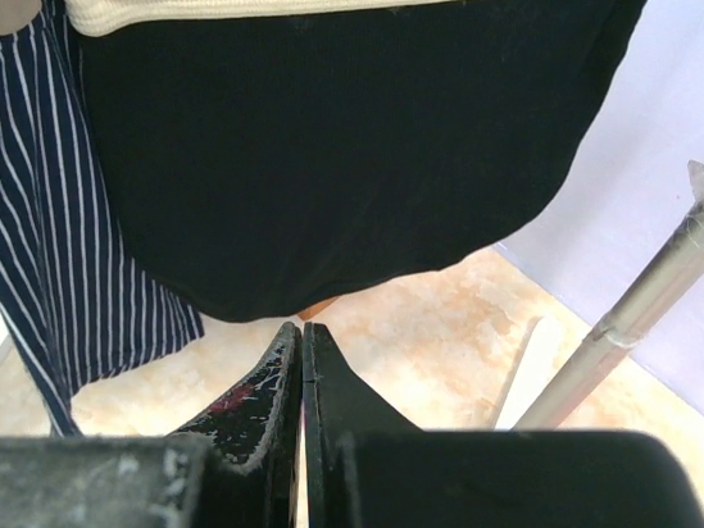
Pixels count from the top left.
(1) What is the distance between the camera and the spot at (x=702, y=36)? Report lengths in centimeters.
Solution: 43.8 centimeters
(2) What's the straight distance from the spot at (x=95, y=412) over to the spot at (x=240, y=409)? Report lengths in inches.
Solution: 18.9 inches
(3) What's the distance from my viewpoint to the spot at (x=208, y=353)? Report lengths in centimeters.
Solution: 55.2 centimeters
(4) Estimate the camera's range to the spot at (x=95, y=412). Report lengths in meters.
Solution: 0.499 meters
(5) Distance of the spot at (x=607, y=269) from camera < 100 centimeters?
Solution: Yes
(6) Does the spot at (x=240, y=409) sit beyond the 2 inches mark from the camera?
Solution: Yes
